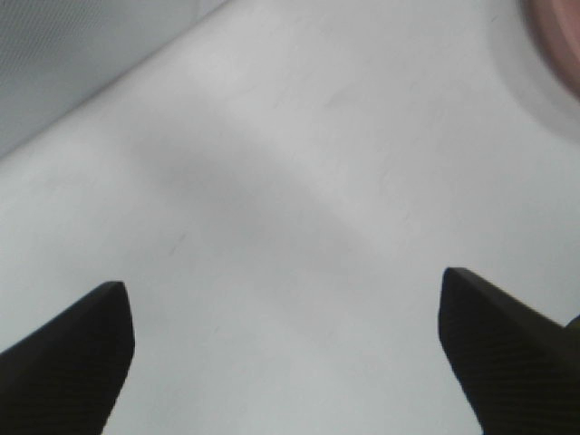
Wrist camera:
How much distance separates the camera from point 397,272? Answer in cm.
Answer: 29.5 centimetres
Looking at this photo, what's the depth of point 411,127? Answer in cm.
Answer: 32.6 centimetres
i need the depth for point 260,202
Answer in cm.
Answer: 28.4 centimetres
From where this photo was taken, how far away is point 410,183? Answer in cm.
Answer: 31.4 centimetres
